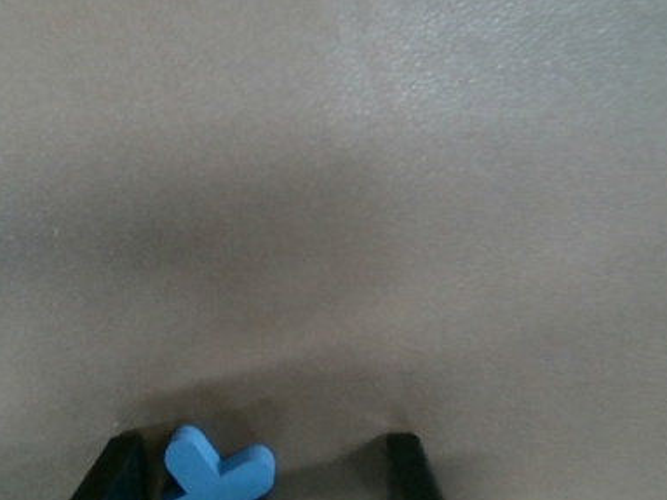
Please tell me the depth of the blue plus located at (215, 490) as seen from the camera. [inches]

5.8 in.

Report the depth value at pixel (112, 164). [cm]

14.4 cm.

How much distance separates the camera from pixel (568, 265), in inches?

5.9 in.

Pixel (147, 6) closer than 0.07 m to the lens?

No.

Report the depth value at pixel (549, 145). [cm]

14.6 cm.

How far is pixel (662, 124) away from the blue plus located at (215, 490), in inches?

4.9 in.

